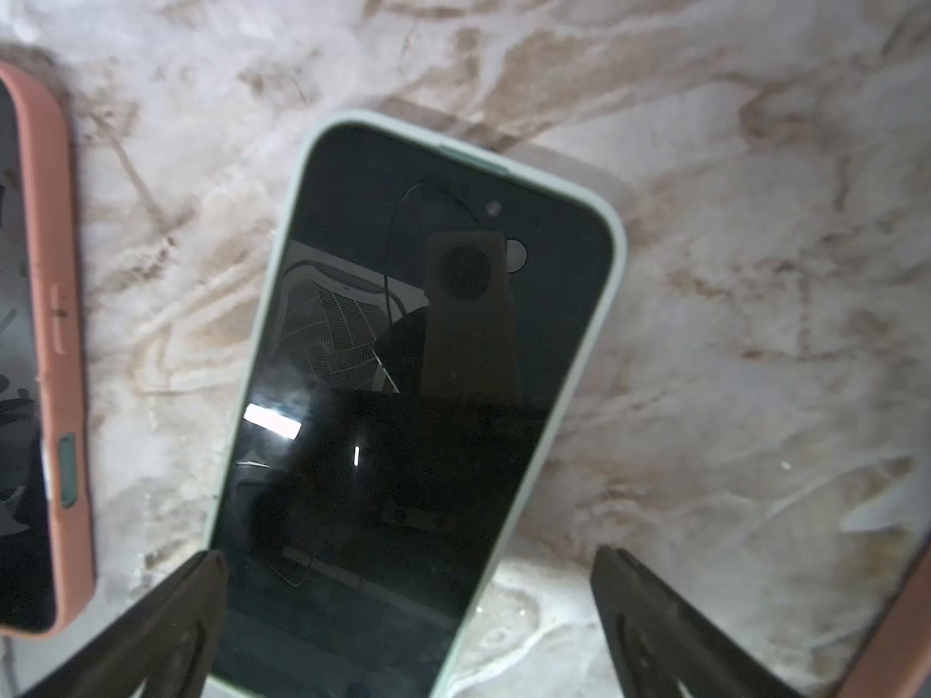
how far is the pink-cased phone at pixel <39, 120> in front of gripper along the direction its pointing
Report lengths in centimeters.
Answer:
4.2 cm.
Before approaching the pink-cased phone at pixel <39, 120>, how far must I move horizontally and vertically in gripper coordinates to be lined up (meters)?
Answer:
Left 0.090 m, up 0.091 m.
